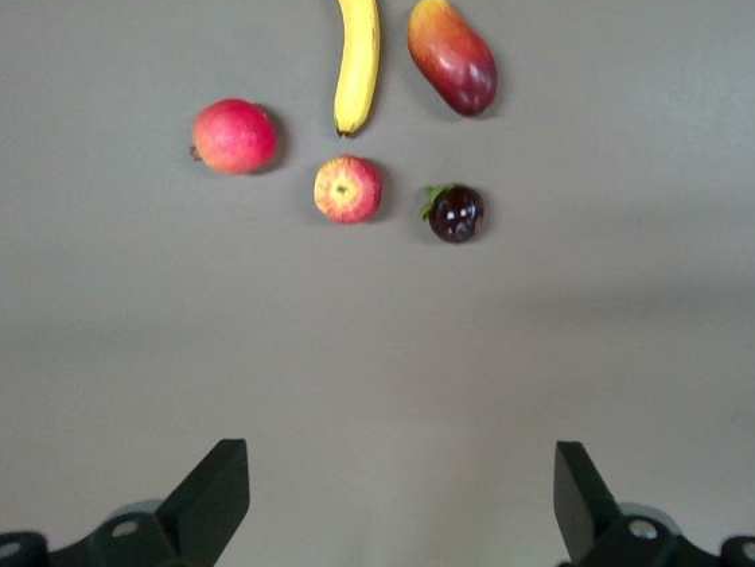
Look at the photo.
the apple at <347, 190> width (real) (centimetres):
7
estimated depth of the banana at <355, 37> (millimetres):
510
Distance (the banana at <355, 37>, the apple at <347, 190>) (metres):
0.15
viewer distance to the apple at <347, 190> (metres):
0.52
